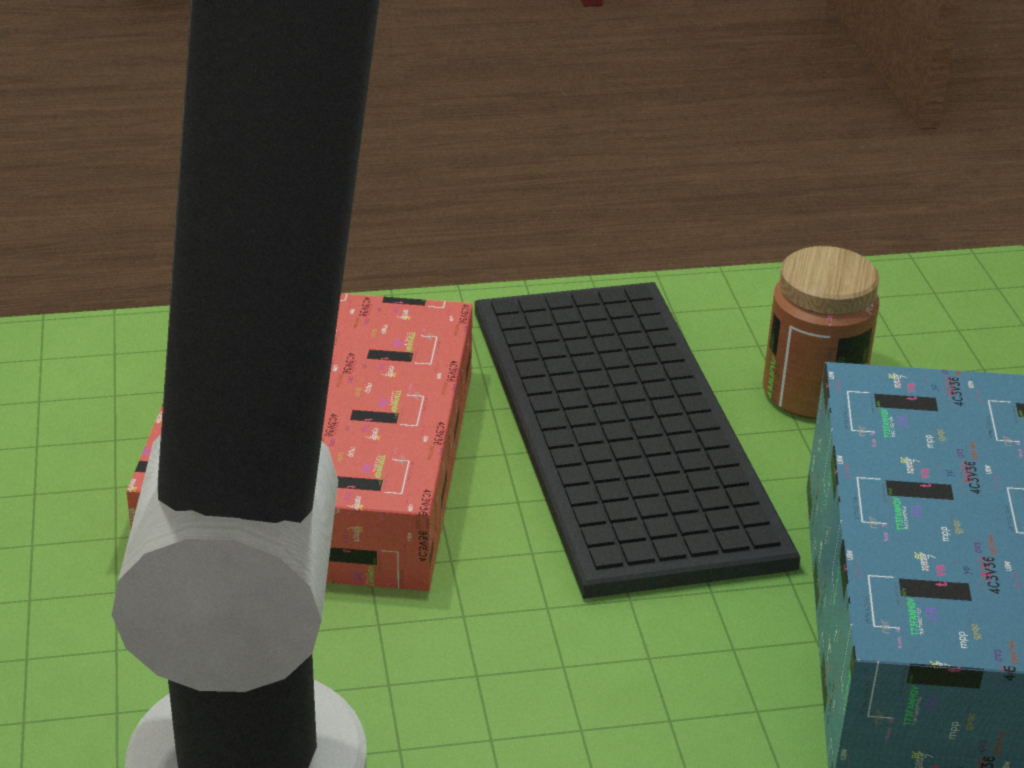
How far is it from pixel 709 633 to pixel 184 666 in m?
0.341

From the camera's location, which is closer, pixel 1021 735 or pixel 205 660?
pixel 205 660

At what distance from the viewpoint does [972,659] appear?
917mm

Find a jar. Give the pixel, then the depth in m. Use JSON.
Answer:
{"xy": [818, 323], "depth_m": 1.187}

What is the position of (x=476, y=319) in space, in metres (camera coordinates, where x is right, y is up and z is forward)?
(-0.025, 0.045, 1.320)

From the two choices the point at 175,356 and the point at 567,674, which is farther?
the point at 567,674

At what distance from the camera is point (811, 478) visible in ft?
3.772

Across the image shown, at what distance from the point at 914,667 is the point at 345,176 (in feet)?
1.248

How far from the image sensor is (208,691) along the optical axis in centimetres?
87.3

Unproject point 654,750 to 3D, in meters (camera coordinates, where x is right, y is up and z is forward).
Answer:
(0.074, -0.191, 0.994)

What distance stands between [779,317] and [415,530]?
0.960 ft

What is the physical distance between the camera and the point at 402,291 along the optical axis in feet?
4.419

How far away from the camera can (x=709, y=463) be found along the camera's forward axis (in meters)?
1.171

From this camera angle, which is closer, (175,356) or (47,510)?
(175,356)

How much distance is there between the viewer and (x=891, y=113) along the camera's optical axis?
342.8 centimetres

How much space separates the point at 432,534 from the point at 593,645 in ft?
0.364

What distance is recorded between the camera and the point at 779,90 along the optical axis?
3491mm

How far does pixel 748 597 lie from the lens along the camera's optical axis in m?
1.093
